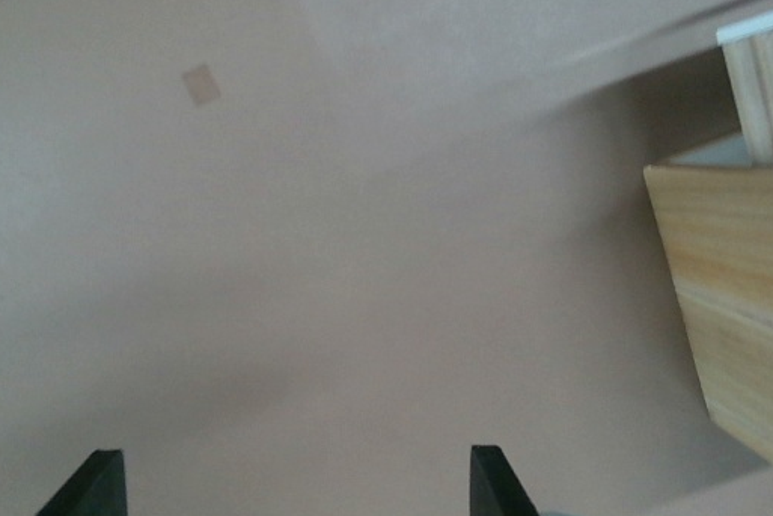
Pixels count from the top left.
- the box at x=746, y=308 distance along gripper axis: 271 millimetres
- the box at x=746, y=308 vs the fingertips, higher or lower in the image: Higher
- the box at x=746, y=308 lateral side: Right
